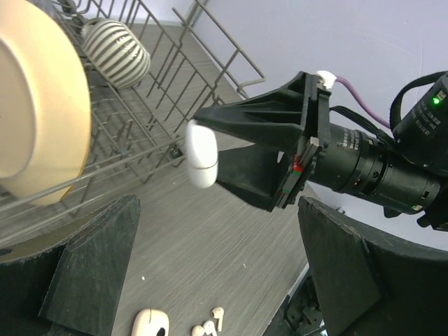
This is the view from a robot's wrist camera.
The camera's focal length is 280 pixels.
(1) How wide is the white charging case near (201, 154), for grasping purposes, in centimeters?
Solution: 2.3 cm.
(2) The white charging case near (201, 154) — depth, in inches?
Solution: 7.6 in.
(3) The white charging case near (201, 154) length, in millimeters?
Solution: 46 mm.
